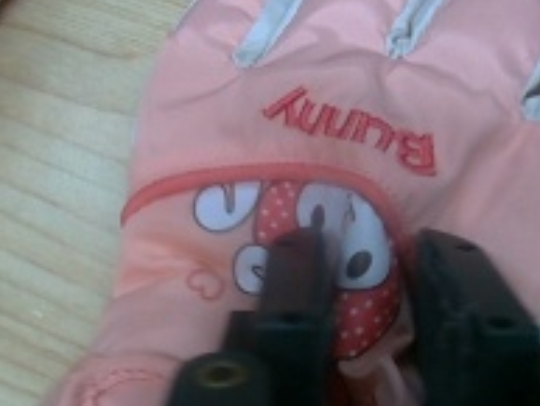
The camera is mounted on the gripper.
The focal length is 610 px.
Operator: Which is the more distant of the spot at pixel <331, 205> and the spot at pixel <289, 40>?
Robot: the spot at pixel <289, 40>
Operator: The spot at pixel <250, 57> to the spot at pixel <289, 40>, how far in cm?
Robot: 0.8 cm
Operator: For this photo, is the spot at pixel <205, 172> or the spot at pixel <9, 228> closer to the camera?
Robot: the spot at pixel <205, 172>
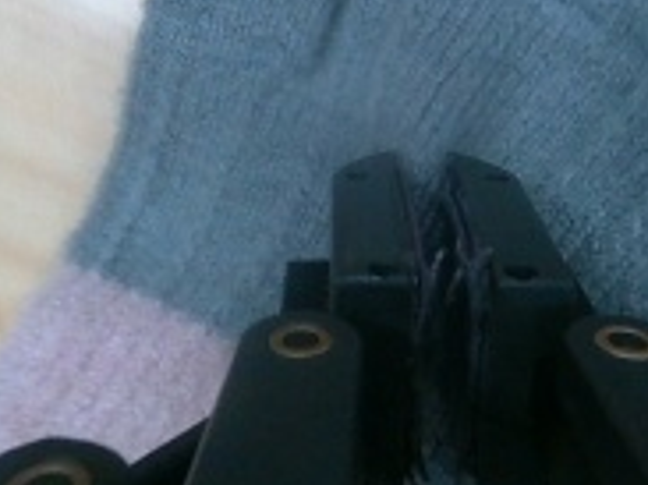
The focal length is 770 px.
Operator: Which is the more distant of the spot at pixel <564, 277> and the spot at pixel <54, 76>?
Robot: the spot at pixel <54, 76>
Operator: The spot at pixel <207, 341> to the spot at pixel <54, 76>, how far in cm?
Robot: 7.1 cm
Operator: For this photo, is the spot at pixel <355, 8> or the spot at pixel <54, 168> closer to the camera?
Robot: the spot at pixel <355, 8>
